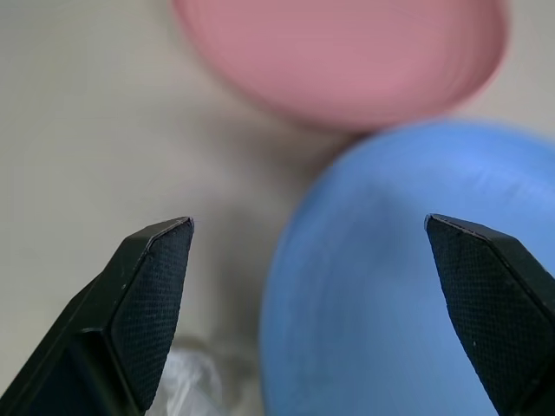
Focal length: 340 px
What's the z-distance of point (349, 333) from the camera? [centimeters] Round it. 14 cm
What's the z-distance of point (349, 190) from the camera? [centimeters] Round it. 15 cm
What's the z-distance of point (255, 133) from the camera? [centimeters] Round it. 18 cm
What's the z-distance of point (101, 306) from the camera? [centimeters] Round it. 6 cm
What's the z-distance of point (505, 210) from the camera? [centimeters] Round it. 18 cm
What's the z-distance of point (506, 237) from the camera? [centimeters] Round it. 8 cm
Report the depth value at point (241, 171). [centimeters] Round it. 17 cm
